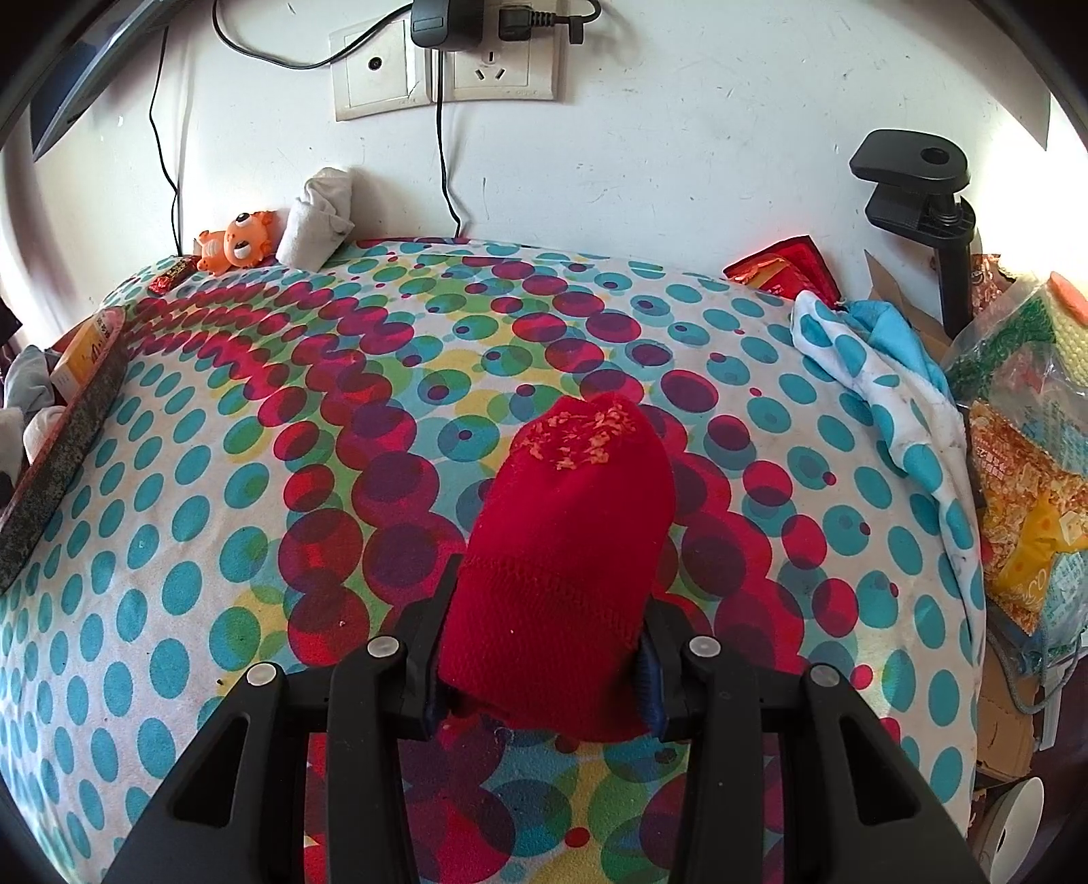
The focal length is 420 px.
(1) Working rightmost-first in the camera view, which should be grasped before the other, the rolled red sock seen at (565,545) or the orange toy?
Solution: the rolled red sock
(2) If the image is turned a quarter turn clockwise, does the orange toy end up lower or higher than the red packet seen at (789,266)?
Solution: higher
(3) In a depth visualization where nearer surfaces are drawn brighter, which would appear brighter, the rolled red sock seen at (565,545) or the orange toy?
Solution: the rolled red sock
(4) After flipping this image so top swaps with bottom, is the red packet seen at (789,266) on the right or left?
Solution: right
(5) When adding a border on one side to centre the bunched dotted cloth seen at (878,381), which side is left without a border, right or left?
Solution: left
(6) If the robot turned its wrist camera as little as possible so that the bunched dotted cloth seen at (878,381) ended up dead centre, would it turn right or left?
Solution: right
